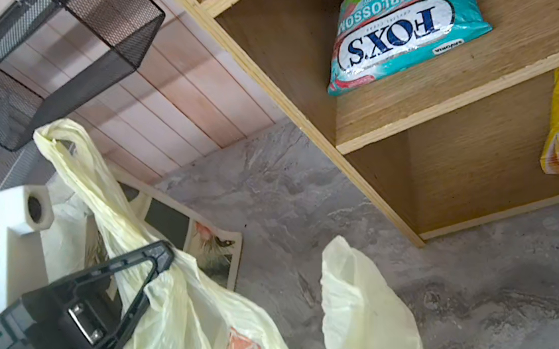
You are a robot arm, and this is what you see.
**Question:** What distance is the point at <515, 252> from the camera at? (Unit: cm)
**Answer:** around 39.4 centimeters

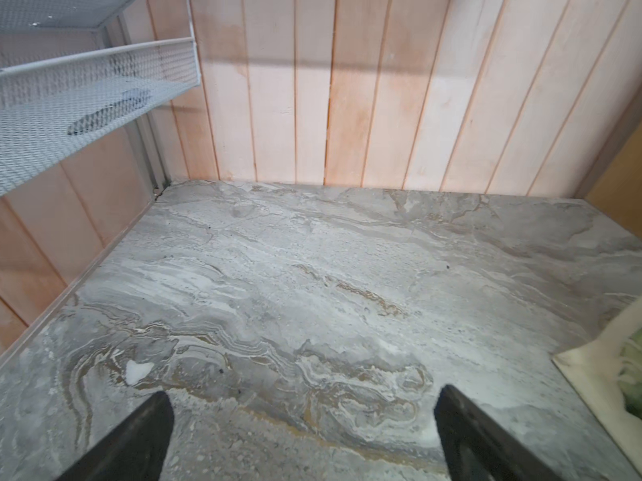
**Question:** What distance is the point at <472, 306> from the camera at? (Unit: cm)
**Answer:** around 26.9 centimeters

